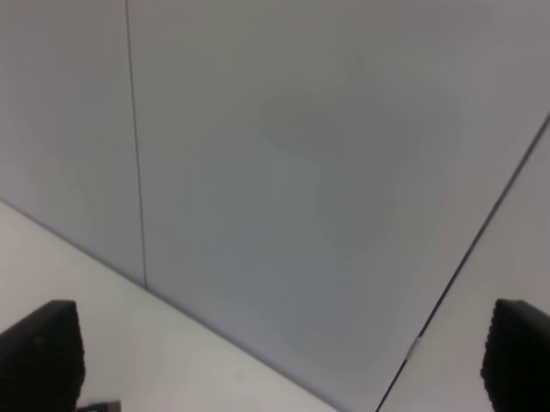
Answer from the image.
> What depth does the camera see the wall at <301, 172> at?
about 50.2 cm
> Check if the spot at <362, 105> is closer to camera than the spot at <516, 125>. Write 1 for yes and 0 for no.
0
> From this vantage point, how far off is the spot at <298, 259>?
about 57.7 cm
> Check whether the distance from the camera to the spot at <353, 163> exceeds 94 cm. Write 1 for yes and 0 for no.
0
